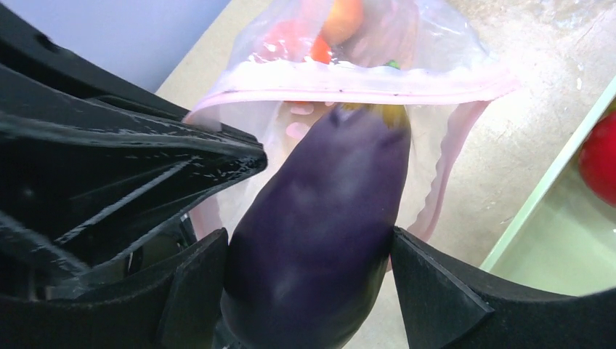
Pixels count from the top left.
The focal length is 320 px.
Q: i need the depth for the spot at 206,132
In cm, please.
A: approximately 11.7 cm
Q: Any idea how far the dark purple eggplant seen at 319,218 is from the spot at 79,240? In cm, please.
A: approximately 8.5 cm
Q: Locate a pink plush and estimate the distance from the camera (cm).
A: no pink plush in this image
